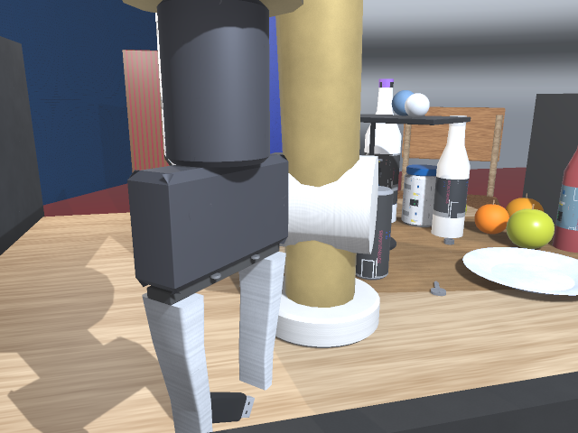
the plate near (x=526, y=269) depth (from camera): 70 centimeters
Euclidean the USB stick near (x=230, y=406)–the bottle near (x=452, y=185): 70 centimeters
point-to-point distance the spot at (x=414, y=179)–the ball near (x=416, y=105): 28 centimeters
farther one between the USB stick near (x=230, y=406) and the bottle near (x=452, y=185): the bottle
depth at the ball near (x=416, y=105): 67 centimeters
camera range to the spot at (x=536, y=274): 68 centimeters
